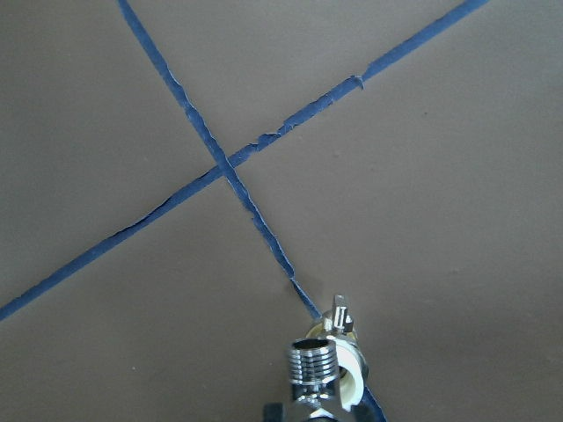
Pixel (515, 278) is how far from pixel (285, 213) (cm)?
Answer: approx. 18.1 centimetres
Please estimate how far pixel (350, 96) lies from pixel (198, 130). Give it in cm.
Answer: approx. 12.7 centimetres
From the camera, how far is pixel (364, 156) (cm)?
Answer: approx. 31.9 centimetres
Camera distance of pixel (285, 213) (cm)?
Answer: approx. 32.7 centimetres
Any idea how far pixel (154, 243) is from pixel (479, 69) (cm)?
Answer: approx. 29.2 centimetres
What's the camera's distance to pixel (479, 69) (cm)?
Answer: approx. 31.0 centimetres
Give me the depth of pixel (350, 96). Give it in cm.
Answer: approx. 32.1 centimetres
